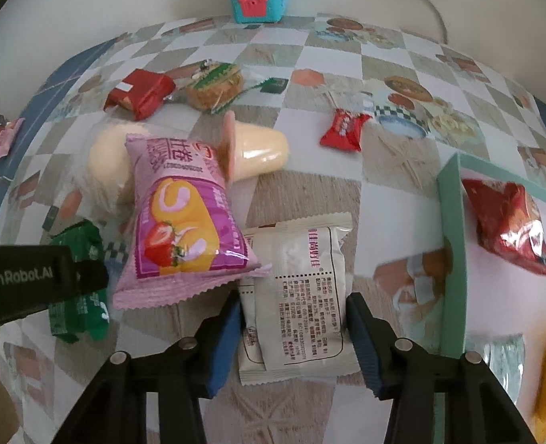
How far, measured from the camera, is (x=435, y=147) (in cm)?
16.1

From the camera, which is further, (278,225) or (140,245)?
(278,225)

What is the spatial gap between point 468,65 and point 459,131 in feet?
0.681

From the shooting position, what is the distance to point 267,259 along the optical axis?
11.1 cm

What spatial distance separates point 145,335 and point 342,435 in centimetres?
12.5

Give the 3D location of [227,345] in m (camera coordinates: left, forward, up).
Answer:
(0.018, 0.085, -0.047)

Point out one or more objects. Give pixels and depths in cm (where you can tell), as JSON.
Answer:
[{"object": "teal-rimmed tray", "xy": [450, 238], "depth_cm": 11.9}, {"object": "small red sweet", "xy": [344, 130], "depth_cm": 15.8}, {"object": "red bag", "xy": [508, 226]}, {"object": "cream packets", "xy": [300, 302], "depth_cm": 10.3}, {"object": "pink swiss-roll bag", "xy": [185, 222], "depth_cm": 8.5}, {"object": "red box", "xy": [141, 94], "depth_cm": 17.4}]

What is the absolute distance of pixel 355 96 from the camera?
7.31 inches

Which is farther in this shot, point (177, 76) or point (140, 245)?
point (177, 76)

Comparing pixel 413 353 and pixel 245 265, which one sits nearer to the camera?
pixel 413 353

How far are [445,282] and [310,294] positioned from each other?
88mm

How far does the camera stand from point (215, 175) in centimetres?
10.7

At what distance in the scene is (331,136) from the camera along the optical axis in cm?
16.0

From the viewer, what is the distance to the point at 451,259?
113 millimetres

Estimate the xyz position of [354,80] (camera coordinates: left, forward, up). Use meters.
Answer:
(-0.074, 0.196, 0.135)

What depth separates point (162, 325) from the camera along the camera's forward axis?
121 mm

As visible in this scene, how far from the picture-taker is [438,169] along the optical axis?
0.153 meters

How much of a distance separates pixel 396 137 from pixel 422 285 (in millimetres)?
113
